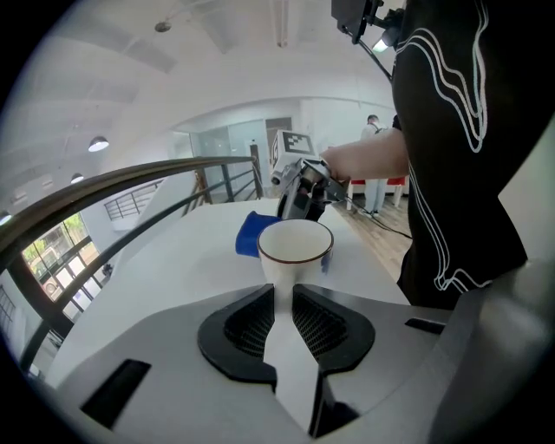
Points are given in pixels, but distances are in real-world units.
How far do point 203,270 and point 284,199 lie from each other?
0.210m

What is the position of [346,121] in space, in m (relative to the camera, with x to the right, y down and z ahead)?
(1.419, -2.193, 2.299)

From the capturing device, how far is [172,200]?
1.993m

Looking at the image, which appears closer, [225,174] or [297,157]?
[297,157]

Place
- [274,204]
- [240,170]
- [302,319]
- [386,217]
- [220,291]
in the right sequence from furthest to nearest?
[240,170], [386,217], [274,204], [220,291], [302,319]

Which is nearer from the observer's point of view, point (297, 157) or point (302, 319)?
point (302, 319)

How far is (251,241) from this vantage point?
0.181 meters

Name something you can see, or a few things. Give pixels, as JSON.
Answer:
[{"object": "person", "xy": [372, 130]}, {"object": "mug", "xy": [295, 249]}]

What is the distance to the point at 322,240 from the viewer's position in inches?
5.14

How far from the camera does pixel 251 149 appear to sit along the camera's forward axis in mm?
2625

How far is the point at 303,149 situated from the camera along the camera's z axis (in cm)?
19.4

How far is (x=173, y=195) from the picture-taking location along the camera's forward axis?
6.744 feet

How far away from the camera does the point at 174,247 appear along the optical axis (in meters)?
0.302

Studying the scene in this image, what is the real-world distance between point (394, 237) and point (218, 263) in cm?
233.4

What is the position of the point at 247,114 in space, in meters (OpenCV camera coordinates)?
(-1.052, -3.303, 3.335)

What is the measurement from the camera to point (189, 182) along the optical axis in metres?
2.607

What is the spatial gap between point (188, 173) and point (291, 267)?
351.2 centimetres

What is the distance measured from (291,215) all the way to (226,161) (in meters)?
1.336
